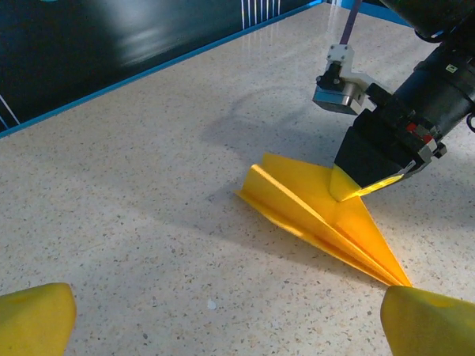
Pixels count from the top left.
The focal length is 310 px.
axial distance tip to the paper plane located at <315, 217>: 18 centimetres.
side offset the paper plane located at <315, 217>: Right: 8 centimetres.
